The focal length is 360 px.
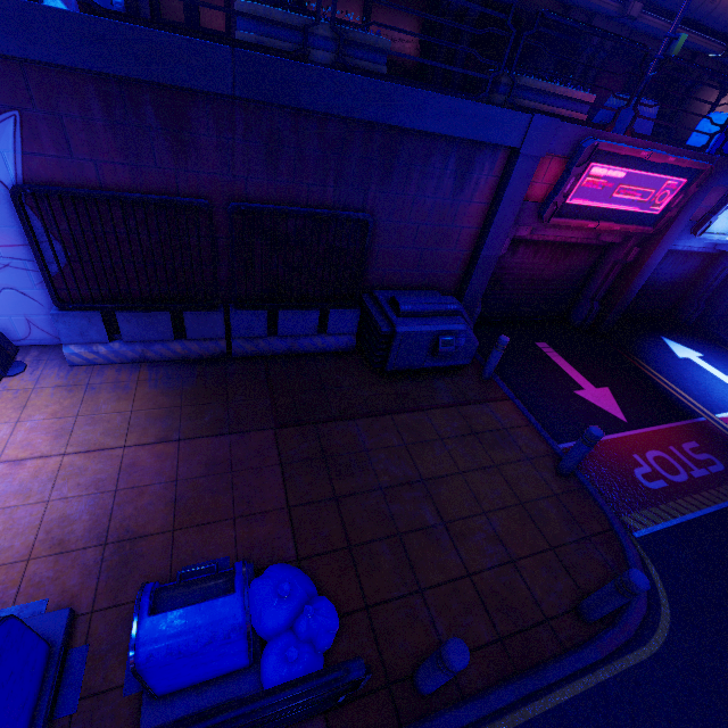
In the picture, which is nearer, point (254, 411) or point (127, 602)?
point (127, 602)

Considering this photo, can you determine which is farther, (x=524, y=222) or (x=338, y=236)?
(x=524, y=222)

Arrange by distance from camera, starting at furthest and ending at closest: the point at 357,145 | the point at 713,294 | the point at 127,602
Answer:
the point at 713,294 > the point at 357,145 > the point at 127,602

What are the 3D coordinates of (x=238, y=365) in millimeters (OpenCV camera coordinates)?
(-2386, 32, 6910)

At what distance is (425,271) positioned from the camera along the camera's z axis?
797cm

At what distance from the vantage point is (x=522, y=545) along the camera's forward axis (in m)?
5.10

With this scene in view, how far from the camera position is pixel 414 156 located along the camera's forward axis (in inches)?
250

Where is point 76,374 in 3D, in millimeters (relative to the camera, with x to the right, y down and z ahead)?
(-4768, 179, 6043)

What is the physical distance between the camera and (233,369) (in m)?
6.82

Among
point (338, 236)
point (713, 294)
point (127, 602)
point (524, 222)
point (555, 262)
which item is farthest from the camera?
point (713, 294)

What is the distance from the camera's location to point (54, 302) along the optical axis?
557cm

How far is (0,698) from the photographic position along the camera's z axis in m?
2.63

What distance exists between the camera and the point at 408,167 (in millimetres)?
6434

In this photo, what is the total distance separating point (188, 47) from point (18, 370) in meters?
5.42

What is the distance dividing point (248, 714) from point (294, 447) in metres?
3.43

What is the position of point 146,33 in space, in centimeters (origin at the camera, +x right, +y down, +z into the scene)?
(-254, -385, 424)

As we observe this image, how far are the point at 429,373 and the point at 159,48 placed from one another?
6.51 meters

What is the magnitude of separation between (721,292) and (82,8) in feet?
56.9

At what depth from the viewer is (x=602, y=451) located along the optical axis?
23.5 feet

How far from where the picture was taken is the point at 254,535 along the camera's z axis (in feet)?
15.0

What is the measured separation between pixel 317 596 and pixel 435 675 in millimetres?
1289

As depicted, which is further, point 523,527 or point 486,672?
point 523,527

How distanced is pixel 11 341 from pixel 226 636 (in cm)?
651
